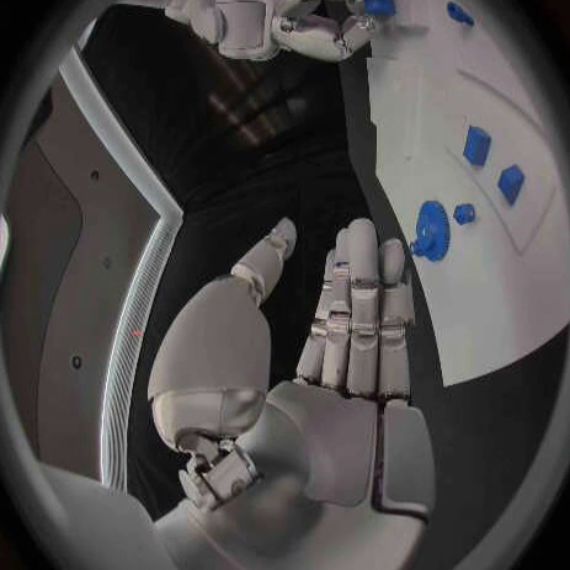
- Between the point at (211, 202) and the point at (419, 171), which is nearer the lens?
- the point at (419, 171)
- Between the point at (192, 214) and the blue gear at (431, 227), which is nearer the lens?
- the blue gear at (431, 227)
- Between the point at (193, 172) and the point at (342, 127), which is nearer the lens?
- the point at (342, 127)
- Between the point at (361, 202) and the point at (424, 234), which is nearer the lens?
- the point at (424, 234)
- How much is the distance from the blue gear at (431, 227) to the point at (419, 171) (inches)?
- 2.7 in
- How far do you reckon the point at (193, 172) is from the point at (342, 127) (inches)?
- 47.6 in
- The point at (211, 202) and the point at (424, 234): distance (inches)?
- 59.5 in
